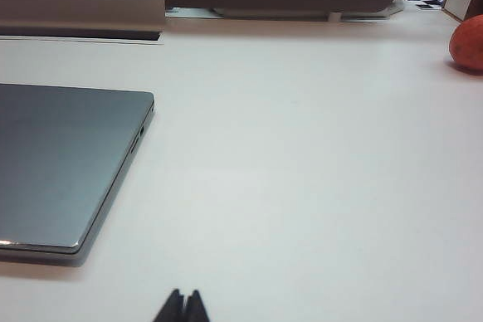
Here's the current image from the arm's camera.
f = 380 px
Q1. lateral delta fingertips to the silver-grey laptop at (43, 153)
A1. 149 millimeters left

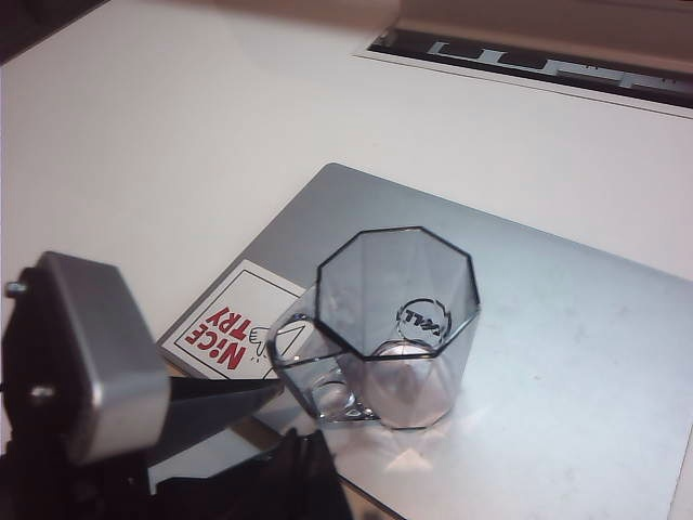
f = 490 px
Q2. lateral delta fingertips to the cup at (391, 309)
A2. 32 millimeters right

